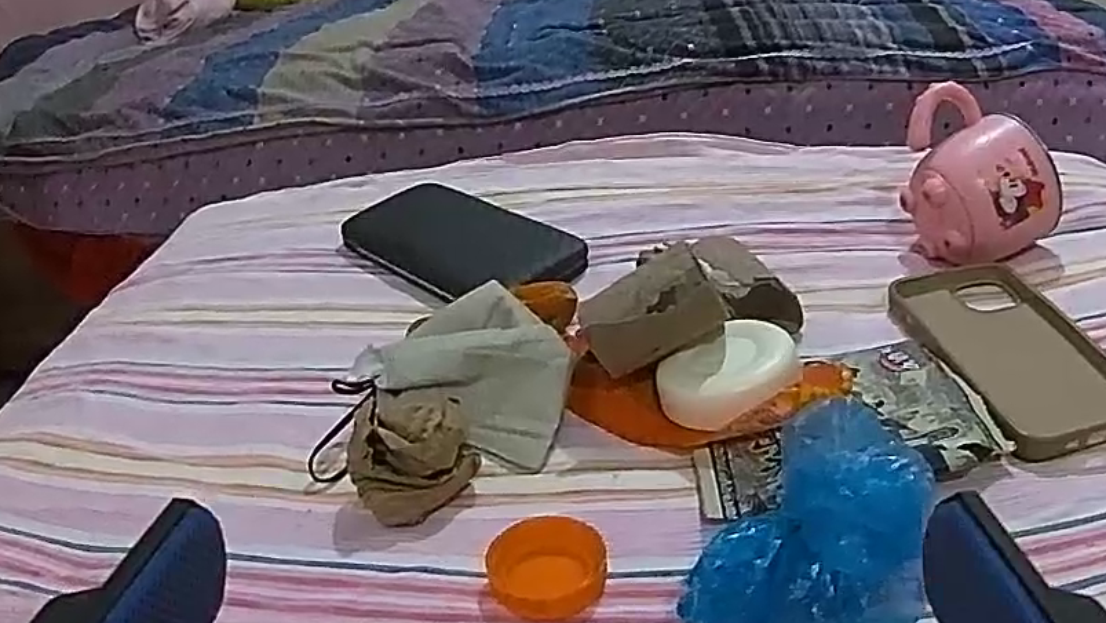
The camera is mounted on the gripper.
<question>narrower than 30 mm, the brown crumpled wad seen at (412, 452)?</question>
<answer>no</answer>
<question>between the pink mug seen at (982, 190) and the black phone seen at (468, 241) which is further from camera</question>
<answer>black phone</answer>
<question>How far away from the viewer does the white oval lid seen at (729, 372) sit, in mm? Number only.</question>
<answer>338</answer>
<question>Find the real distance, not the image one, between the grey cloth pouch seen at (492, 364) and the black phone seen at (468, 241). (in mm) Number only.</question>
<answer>152</answer>
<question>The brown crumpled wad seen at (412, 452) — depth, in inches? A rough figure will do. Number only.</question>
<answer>12</answer>
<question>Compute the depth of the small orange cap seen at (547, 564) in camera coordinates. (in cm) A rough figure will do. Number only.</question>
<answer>27</answer>
